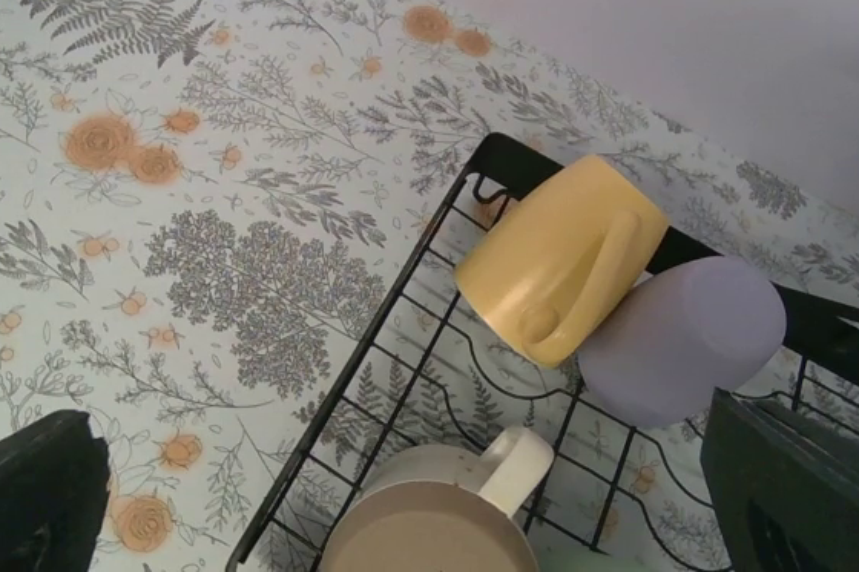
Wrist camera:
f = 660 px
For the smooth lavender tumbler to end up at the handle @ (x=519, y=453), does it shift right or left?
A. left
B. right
A

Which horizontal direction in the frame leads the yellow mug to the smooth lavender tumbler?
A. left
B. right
B

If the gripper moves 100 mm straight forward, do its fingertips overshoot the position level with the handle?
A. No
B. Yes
A

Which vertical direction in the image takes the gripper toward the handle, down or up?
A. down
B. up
A

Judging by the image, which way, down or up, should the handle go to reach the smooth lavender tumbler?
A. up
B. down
A

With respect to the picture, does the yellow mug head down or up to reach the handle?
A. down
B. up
A

